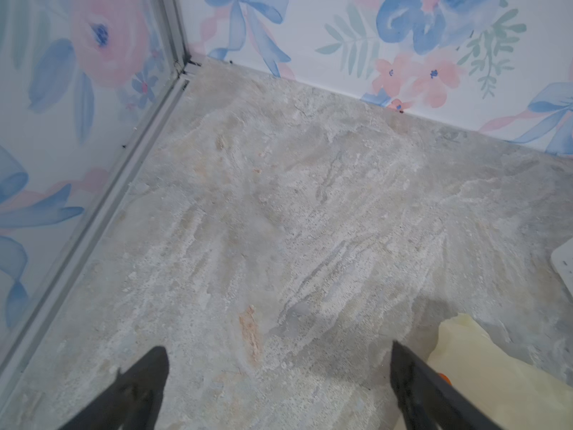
**Does the spot at pixel (52, 337) lie beyond 20 inches of the camera? Yes or no?**
No

**Which is more close to camera, the spot at pixel (180, 101) or the spot at pixel (256, 377)?**
spot at pixel (256, 377)

**i need the depth for the spot at pixel (280, 178)
(Unit: inches) Number only.**
13.8

**Give me the depth of the spot at pixel (0, 54). (Unit: inches) Number only.**
8.2

**What's the distance to the spot at pixel (22, 373) from the camera position in inches? Number only.**
9.1

